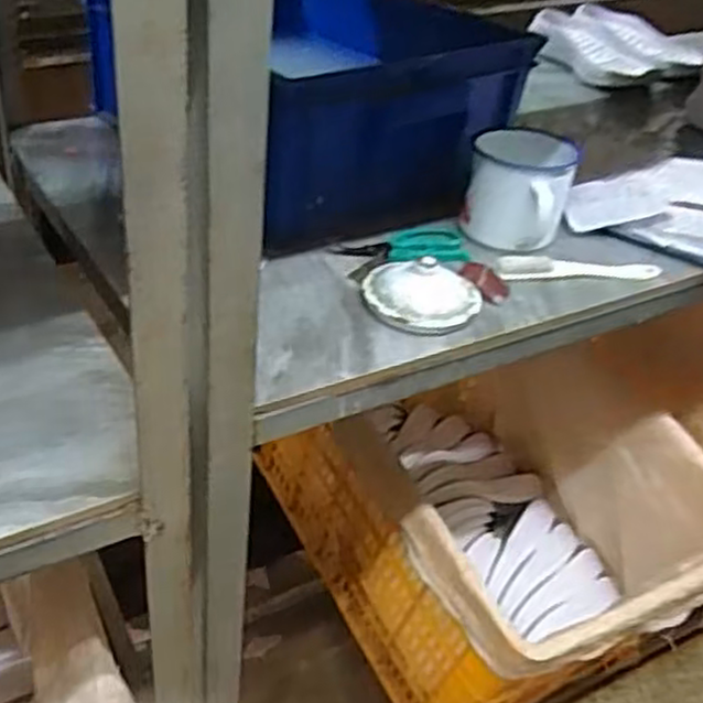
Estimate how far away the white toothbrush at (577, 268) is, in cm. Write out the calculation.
Edge pixels: (493, 267), (661, 268)
True size parallel to the image plane ~ 16.4 cm
Size in the image = sqrt((661 - 493)**2 + (268 - 267)**2) = 168 px
Focal length ~ 820 px
Distance from the camera = focal length * true size / size in the image = 820 * 16.4 / 168 = 80.0 cm
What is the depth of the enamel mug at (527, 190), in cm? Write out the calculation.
Edge pixels: (519, 128), (519, 253)
True size parallel to the image plane ~ 12.8 cm
Size in the image = 253 - 128 = 125 px
Distance from the camera = focal length * true size / size in the image = 820 * 12.8 / 125 = 84.0 cm
